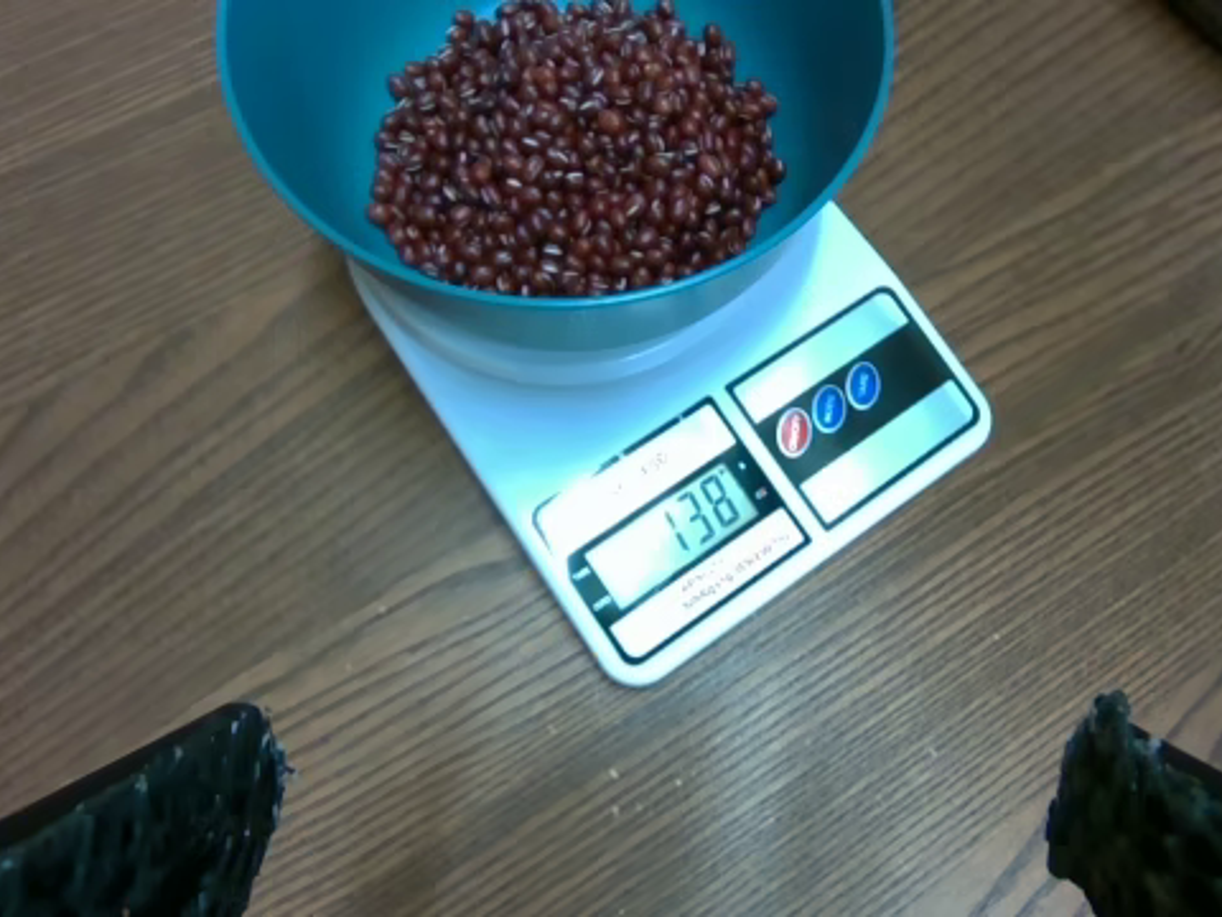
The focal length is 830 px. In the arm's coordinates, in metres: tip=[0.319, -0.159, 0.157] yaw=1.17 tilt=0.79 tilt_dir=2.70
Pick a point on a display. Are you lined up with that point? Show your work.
Display: pixel (693, 520)
Where the gripper would land, going straight down: (650, 750)
Gap right in the picture ≈ 0.011 m
Gap up in the picture ≈ 0.067 m
Picture right, in the arm's axes = (cos(yaw), sin(yaw)) = (cos(1.17), sin(1.17)) = (0.390, 0.921)
Picture up, in the arm's axes = (-sin(yaw), cos(yaw)) = (-0.921, 0.390)
Move = gap right × picture right + gap up × picture up = 0.011 × (0.390, 0.921) + 0.067 × (-0.921, 0.390) = (-0.057, 0.036) m
Target = tip + move = (0.319, -0.159) + (-0.057, 0.036) = (0.262, -0.123) m
Length of the move = √((-0.057)² + 0.036²) = 0.067 m
Lined up (within 0.02 m)? 0.067 ≥ 0.02, so no
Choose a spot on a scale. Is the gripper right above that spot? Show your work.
Scale: pixel (688, 459)
Where the gripper would land, going straight down: (650, 750)
Gap right in the picture ≈ 0.009 m
Gap up in the picture ≈ 0.085 m
Picture right, in the arm's axes = (cos(yaw), sin(yaw)) = (cos(1.17), sin(1.17)) = (0.390, 0.921)
Picture up, in the arm's axes = (-sin(yaw), cos(yaw)) = (-0.921, 0.390)
Move = gap right × picture right + gap up × picture up = 0.009 × (0.390, 0.921) + 0.085 × (-0.921, 0.390) = (-0.075, 0.041) m
Target = tip + move = (0.319, -0.159) + (-0.075, 0.041) = (0.244, -0.118) m
Length of the move = √((-0.075)² + 0.041²) = 0.085 m
Lined up (within 0.02 m)? 0.085 ≥ 0.02, so no
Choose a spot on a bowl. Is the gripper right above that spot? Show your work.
Bowl: pixel (309, 54)
Where the gripper would land, going straight down: (650, 750)
Gap right in the picture ≈ -0.100 m
Gap up in the picture ≈ 0.179 m
Picture right, in the arm's axes = (cos(yaw), sin(yaw)) = (cos(1.17), sin(1.17)) = (0.390, 0.921)
Picture up, in the arm's axes = (-sin(yaw), cos(yaw)) = (-0.921, 0.390)
Move = gap right × picture right + gap up × picture up = -0.100 × (0.390, 0.921) + 0.179 × (-0.921, 0.390) = (-0.204, -0.022) m
Target = tip + move = (0.319, -0.159) + (-0.204, -0.022) = (0.115, -0.181) m
Length of the move = √((-0.204)² + (-0.022)²) = 0.205 m
Lined up (within 0.02 m)? 0.205 ≥ 0.02, so no
